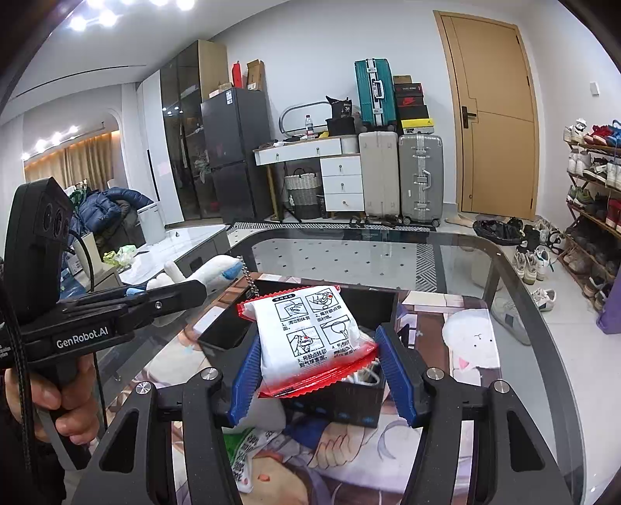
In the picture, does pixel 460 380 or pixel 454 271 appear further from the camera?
pixel 454 271

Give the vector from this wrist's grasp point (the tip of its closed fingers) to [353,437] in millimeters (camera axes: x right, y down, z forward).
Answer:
(27, 115, 45)

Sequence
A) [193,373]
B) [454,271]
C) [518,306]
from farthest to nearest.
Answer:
[454,271]
[518,306]
[193,373]

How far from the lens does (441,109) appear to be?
161.7 cm

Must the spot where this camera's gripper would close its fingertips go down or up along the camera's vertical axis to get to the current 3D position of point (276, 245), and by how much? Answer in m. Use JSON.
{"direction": "up", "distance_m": 0.106}

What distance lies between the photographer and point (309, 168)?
7.369 ft

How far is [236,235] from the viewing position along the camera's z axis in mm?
2093

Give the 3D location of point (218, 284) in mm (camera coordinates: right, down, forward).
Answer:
(-75, 11, 162)

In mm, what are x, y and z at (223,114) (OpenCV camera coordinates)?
(-959, -1505, 1824)

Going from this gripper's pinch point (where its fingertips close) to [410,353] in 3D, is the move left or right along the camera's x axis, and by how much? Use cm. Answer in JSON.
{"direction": "right", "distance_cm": 3.5}

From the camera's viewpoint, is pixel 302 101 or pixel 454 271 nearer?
pixel 454 271

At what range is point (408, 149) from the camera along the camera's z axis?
154.0cm

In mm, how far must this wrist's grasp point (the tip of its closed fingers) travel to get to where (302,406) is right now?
113

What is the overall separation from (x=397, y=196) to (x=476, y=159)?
3.151 ft

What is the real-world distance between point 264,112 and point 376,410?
2684 mm

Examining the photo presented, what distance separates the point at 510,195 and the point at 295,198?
2174mm

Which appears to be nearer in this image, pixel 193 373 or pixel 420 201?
pixel 193 373

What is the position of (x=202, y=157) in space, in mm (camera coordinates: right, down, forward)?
(-1360, -1263, 2250)

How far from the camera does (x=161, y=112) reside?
201.7 centimetres

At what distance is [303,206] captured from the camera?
2.181m

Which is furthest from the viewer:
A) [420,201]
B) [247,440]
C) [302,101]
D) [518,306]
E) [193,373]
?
[302,101]

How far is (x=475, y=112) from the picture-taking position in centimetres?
149.3

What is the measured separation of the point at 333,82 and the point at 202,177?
69.93 inches

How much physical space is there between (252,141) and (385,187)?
1.354 metres

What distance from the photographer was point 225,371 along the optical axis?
3.08 inches

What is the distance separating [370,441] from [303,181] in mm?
2101

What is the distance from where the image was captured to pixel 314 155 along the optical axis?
183.3 centimetres
